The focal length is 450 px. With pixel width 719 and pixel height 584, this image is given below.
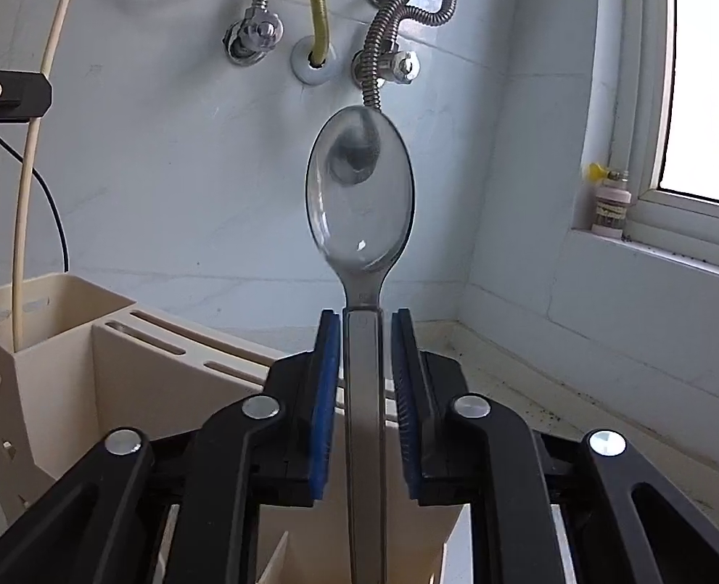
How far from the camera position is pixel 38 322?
18.5 cm

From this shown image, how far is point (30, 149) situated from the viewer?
0.143 metres

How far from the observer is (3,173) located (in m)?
0.317

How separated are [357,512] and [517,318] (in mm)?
496

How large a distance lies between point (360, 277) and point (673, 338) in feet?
1.334

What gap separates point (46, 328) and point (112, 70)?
10.87 inches

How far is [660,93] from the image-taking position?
421 millimetres

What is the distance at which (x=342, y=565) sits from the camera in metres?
0.162

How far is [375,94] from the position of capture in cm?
38.2

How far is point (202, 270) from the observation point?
1.490ft

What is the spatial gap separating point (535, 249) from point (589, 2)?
329mm

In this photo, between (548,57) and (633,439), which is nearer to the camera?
(633,439)

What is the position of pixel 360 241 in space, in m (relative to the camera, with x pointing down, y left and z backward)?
(-0.014, 0.000, -0.126)

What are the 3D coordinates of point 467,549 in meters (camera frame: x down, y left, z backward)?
(0.192, -0.076, -0.281)

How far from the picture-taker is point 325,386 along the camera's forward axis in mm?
91

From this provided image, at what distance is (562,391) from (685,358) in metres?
0.159

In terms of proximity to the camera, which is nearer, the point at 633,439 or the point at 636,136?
the point at 633,439

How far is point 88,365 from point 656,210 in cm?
55.8

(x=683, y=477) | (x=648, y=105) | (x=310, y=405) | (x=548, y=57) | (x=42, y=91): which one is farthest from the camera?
(x=548, y=57)

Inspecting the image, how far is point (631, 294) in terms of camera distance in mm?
418

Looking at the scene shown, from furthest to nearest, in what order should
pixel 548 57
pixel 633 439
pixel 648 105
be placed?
pixel 548 57 → pixel 648 105 → pixel 633 439

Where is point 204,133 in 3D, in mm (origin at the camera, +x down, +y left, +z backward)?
(-153, 155, -402)
